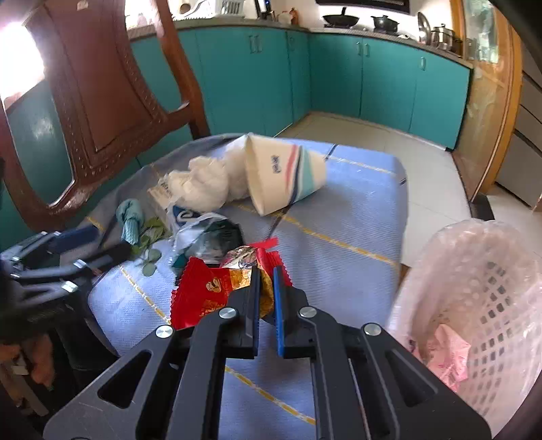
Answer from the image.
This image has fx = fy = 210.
Estimate depth: the spot at <368, 106>.
131.4 centimetres
In this image, which is closer: the spot at <173, 221> or the spot at <361, 275>?
the spot at <361, 275>
What is the Euclidean distance between the spot at <173, 221> and the spot at <396, 236>?
25.2 centimetres
